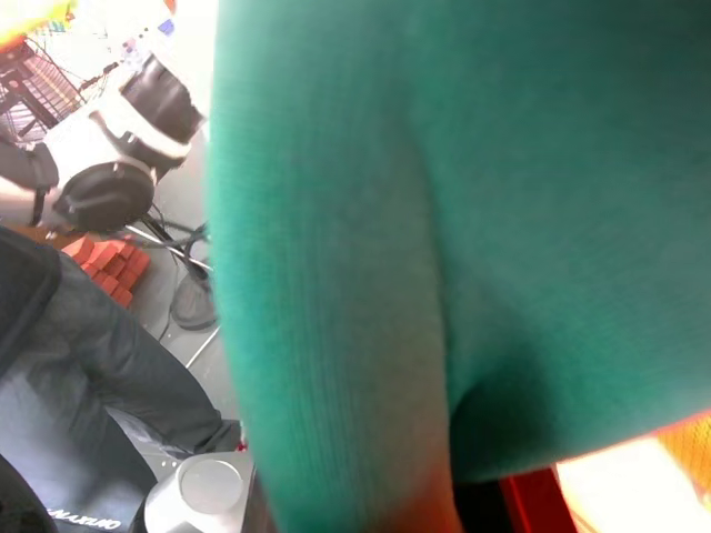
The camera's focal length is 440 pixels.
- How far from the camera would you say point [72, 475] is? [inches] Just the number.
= 22.8
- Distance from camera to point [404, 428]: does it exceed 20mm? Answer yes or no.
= yes
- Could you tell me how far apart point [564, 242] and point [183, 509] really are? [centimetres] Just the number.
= 40.3
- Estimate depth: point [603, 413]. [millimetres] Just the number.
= 61
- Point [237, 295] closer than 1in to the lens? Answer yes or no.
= no
